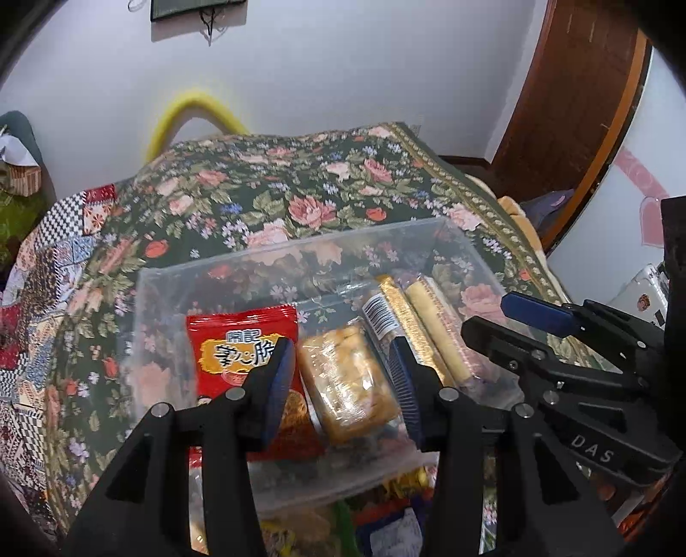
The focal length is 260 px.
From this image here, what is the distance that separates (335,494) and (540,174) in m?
2.12

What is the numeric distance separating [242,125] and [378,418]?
51.66 inches

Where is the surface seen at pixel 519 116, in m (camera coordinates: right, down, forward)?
(1.316, -1.200, 1.375)

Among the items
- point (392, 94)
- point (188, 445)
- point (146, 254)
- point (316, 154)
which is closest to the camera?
point (188, 445)

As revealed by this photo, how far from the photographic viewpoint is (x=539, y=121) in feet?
4.06

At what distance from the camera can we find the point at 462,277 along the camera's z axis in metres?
0.21

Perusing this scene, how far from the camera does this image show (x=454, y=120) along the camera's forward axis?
57.71 inches

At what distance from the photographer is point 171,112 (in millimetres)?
813

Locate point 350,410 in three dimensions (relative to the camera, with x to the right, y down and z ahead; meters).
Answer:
(0.004, 0.083, 0.149)

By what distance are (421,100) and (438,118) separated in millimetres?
215

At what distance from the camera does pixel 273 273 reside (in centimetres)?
19.4

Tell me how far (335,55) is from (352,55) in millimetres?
86

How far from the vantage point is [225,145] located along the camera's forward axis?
44.8 centimetres

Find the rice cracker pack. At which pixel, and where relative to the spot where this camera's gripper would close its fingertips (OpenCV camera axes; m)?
(347, 385), offset (0.002, 0.035, 0.027)

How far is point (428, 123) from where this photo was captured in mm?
1433

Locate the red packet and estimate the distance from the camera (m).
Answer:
[240,342], 0.175 m

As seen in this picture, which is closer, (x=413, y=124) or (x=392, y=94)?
(x=392, y=94)

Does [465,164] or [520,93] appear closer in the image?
[520,93]

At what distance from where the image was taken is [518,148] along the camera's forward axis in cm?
151.1
